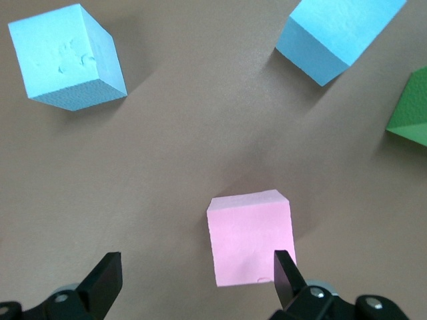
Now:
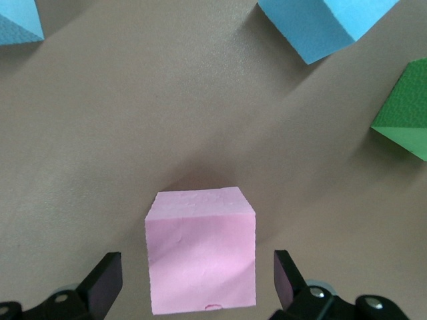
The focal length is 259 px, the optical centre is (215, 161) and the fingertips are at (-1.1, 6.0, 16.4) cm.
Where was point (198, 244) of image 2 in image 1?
[247, 228]
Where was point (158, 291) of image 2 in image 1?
[220, 267]
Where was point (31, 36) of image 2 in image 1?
[119, 94]
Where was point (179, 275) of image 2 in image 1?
[234, 254]
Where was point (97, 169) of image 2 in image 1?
[166, 183]
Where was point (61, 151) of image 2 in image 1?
[139, 172]
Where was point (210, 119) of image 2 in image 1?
[248, 137]
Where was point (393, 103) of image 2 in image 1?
[401, 107]
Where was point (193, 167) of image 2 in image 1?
[238, 176]
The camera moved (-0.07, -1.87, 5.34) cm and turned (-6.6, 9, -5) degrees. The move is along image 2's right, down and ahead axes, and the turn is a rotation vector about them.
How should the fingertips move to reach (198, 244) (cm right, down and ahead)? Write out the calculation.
Match in image 1: (247, 228)
Lens distortion: small
Corrected for the turn = (247, 228) rotated by (6.6, -9, 5) degrees = (201, 197)
Shift in y = 197 - 244 = -47 px
Pixels from centre = 197 - 161 = 36 px
Depth = (focal length * move down - pixels from centre * move ahead) / shift = (259 * (-1.87) - 36 * 5.34) / (-47) = (-484.33 - 192.24) / (-47) = -676.57 / (-47) = 14.4 cm
Right of the camera = (x - centre x) * depth / focal length = (198 - 215) * 14.4 / 259 = -0.9 cm
Down from the camera = (y - centre y) * depth / focal length = (244 - 161) * 14.4 / 259 = 4.6 cm
From the fingertips = (right, down, depth) - fingertips = (-0.9, 4.6, 14.4) - (-1.1, 6.0, 16.4) = (0.2, -1.4, -2.0) cm
Between the fingers? maybe
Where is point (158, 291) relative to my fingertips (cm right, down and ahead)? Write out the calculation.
Match in image 1: (220, 267)
Lens distortion: small
Corrected for the turn = (220, 267) rotated by (6.6, -9, 5) degrees = (172, 233)
Shift in y = 233 - 291 = -58 px
Pixels from centre = 233 - 161 = 72 px
Depth = (focal length * move down - pixels from centre * move ahead) / shift = (259 * (-1.87) - 72 * 5.34) / (-58) = (-484.33 - 384.48) / (-58) = -868.81 / (-58) = 15.0 cm
Right of the camera = (x - centre x) * depth / focal length = (158 - 215) * 15.0 / 259 = -3.3 cm
Down from the camera = (y - centre y) * depth / focal length = (291 - 161) * 15.0 / 259 = 7.5 cm
From the fingertips = (right, down, depth) - fingertips = (-3.3, 7.5, 15.0) - (-1.1, 6.0, 16.4) = (-2.2, 1.5, -1.4) cm
Between the fingers? maybe
